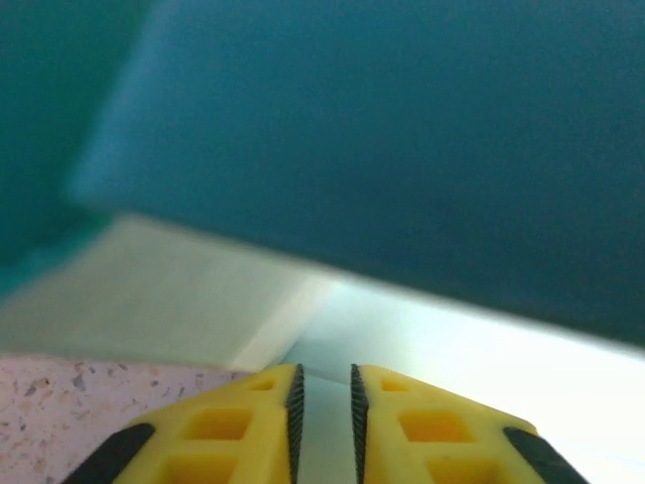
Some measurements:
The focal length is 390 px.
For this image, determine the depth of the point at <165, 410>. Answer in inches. Estimated at 2.7 in.
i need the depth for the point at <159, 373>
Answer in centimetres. Looks like 10.3 cm.
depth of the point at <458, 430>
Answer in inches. Close to 2.6 in.
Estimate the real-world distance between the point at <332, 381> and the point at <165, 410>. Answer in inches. About 1.8 in, straight-line.
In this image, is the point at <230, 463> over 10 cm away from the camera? no
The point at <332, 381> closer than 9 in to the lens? yes
